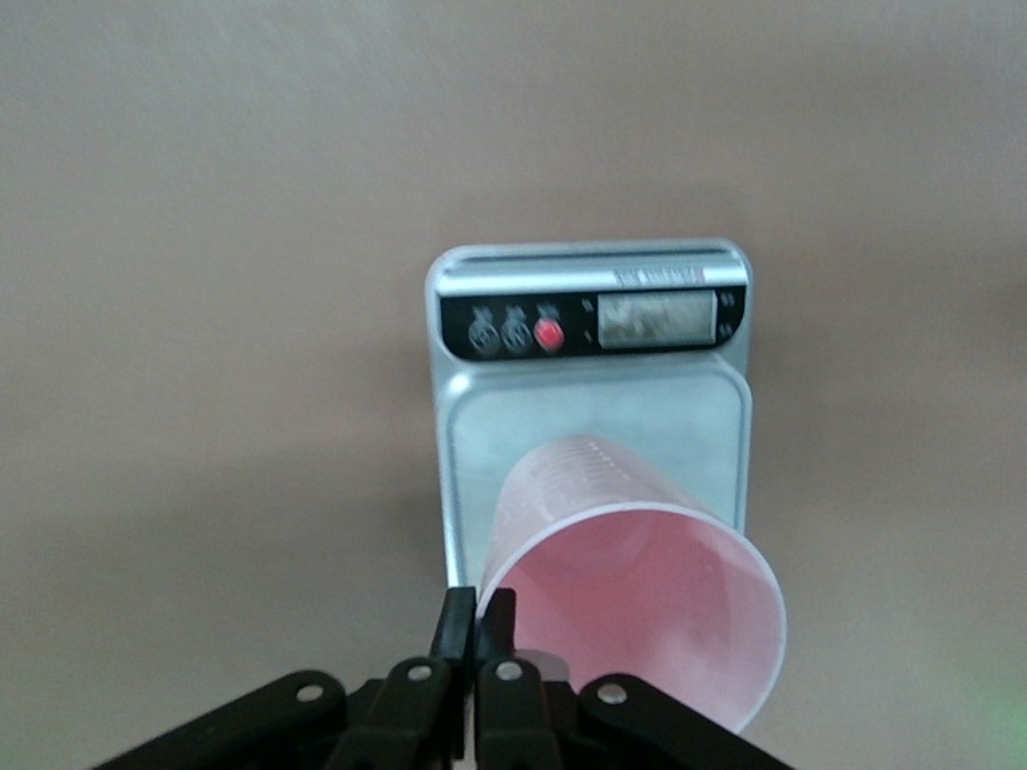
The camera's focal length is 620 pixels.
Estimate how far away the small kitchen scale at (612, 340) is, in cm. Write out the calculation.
Actual span ≈ 14.5 cm
Edges: (436, 418), (750, 394)
Span in pixels = sqrt((750 - 436)^2 + (418 - 394)^2) = 315 px
Distance from the camera = focal length * actual span / span in pixels = 620 * 14.5 / 315 = 28.5 cm
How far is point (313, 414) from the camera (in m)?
0.30
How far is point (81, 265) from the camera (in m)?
0.27
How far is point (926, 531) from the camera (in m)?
0.36
